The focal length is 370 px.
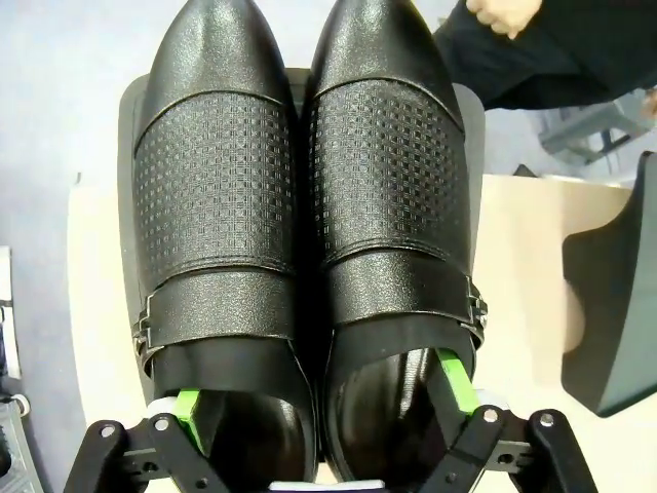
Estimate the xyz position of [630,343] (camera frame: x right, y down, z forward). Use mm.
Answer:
(281, 85, 256)

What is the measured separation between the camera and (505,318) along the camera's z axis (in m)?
0.325

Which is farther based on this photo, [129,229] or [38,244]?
[38,244]

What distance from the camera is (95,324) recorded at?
11.15 inches

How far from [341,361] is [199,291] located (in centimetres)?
4.8

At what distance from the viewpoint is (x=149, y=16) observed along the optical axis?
1.125 metres

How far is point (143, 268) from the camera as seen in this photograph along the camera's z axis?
0.387 ft

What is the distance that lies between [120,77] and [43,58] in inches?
17.88

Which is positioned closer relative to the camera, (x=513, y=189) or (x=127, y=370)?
(x=127, y=370)

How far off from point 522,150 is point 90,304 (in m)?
1.479

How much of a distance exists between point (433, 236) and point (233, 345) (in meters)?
0.071

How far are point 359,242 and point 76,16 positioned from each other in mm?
1752

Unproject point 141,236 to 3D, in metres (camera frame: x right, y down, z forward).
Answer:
(-0.065, -0.005, 0.119)

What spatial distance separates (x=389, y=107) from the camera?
12.2 centimetres

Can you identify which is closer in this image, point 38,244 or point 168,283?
point 168,283

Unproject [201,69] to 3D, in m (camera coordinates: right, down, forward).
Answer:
(-0.049, -0.071, 0.128)

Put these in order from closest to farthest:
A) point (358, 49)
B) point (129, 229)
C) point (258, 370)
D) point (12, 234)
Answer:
point (258, 370)
point (358, 49)
point (129, 229)
point (12, 234)

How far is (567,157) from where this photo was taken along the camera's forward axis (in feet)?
4.335

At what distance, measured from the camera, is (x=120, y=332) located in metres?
0.286

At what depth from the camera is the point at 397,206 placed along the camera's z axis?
11.8 centimetres

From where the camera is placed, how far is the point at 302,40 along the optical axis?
119.6 cm

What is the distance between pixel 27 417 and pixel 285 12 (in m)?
1.874

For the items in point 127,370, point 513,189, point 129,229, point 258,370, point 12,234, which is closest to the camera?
point 258,370
